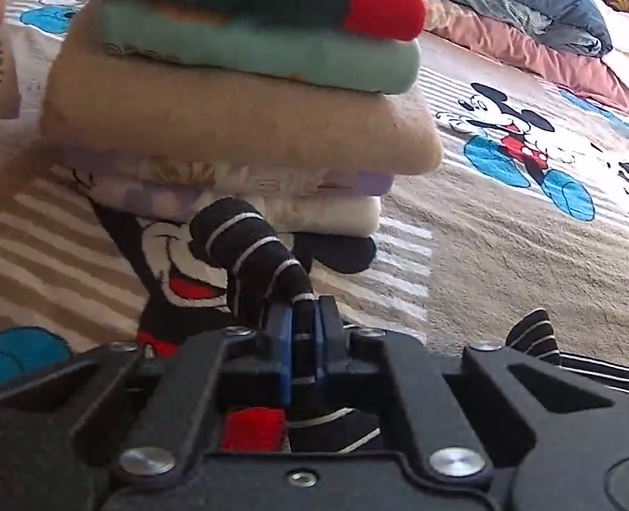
Question: How much distance lies between the point at column 259, row 137 and the point at column 550, row 251, point to point? In centimeters, please. A rough figure will do.
Answer: 31

Question: Could you tell me how far apart the point at column 547, row 191 and the point at column 199, row 41 really are? In centimeters, please. A rough figure will do.
Answer: 46

Question: Find the distance between the point at column 38, row 389 and the point at column 345, row 269. In centimeters, please. A rough figure will do.
Answer: 29

Question: Give the depth of the point at column 547, row 191 relative to the camera. In centimeters, please. A rough figure will do.
Answer: 57

Question: Of the point at column 550, row 251 and the point at column 259, row 137, which lies nearer to the camera?
Answer: point at column 259, row 137

